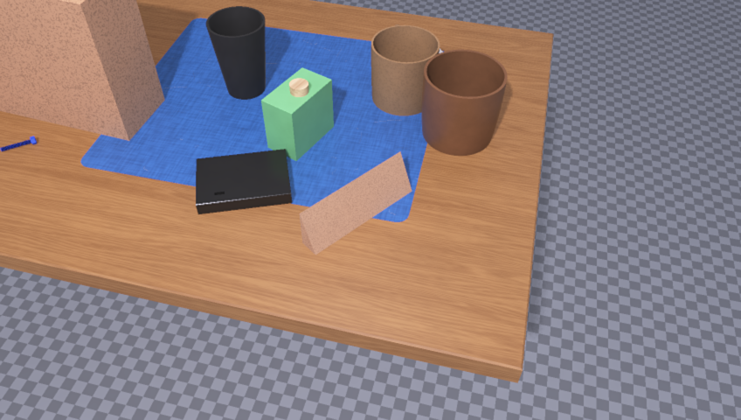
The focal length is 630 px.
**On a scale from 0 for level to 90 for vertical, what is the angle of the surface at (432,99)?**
Approx. 89°

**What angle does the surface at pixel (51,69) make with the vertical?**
Approx. 0°

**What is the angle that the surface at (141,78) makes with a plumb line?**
Approx. 0°

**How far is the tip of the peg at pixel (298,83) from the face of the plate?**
Approx. 11 millimeters

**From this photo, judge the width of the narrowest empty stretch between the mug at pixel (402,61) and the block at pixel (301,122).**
Approx. 71 millimeters

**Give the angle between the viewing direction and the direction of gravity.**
Approx. 43°

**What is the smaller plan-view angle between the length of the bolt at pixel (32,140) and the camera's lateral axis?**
Approx. 28°

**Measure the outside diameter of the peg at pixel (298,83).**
Approx. 24 millimeters

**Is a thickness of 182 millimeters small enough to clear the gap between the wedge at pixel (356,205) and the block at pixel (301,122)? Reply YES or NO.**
NO

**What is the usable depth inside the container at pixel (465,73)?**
Approx. 89 millimeters

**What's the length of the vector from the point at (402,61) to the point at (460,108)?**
Approx. 188 millimeters

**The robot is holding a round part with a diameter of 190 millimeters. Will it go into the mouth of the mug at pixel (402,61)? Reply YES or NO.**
NO

